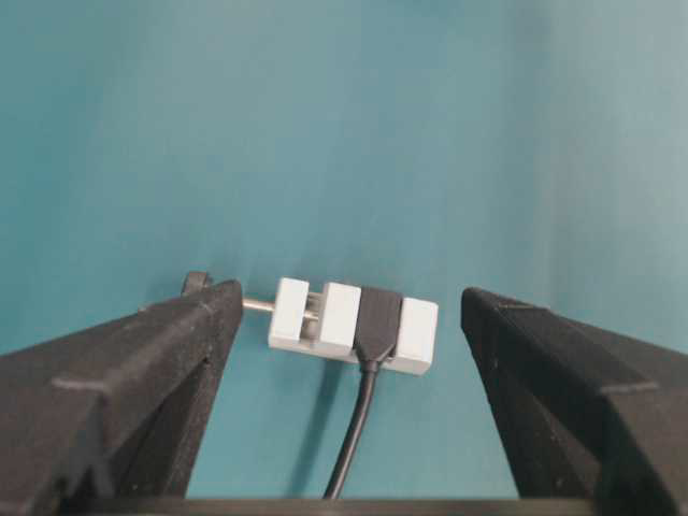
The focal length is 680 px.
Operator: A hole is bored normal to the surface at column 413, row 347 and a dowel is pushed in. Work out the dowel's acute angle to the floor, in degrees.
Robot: Around 90 degrees
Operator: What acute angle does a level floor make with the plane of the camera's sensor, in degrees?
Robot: Around 24 degrees
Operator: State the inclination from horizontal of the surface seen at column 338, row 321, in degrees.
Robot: Around 2 degrees
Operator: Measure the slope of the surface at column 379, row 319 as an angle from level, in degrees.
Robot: Around 5 degrees
